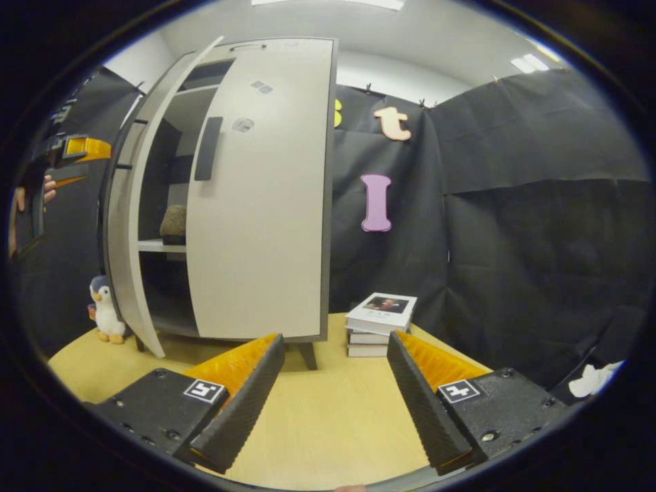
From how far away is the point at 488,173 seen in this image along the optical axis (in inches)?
29.61

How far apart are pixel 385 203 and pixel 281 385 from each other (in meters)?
0.868

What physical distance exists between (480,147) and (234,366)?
3.936ft

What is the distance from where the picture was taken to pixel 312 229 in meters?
0.382

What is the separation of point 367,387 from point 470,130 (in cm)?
127.3

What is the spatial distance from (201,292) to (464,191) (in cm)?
112.2

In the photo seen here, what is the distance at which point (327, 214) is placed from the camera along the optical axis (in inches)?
15.26

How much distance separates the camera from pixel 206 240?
13.23 inches

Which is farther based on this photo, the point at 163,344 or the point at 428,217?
the point at 428,217

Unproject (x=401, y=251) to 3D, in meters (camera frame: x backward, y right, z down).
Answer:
(-0.976, 0.342, 0.030)

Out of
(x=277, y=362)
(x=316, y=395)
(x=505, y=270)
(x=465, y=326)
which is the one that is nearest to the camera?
(x=277, y=362)

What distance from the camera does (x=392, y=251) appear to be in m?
0.970

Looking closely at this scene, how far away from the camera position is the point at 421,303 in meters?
1.014

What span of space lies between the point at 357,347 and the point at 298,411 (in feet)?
0.796

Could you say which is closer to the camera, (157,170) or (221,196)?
(221,196)

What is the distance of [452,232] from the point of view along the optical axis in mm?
973

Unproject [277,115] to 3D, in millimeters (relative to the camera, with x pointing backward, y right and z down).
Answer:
(-339, -99, -285)

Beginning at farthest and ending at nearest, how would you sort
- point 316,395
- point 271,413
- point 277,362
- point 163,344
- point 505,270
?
1. point 505,270
2. point 163,344
3. point 316,395
4. point 271,413
5. point 277,362

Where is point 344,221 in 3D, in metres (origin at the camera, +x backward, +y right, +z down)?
(-0.917, 0.068, -0.120)

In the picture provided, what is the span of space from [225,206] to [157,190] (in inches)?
15.85

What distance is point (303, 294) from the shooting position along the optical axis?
1.266 ft

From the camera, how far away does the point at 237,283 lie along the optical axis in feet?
1.169

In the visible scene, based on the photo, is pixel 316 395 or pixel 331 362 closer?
pixel 316 395
